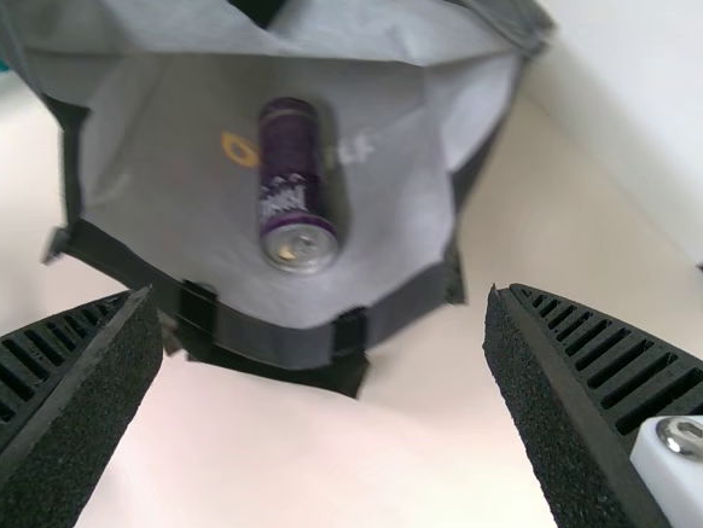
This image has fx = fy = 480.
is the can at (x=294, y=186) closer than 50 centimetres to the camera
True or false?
true
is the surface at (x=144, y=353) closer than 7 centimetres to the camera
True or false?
false
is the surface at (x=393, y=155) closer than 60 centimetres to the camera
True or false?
true
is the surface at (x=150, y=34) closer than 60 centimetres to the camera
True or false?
true
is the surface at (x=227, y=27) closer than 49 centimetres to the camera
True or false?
true
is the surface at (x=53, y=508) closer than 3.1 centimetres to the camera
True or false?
false
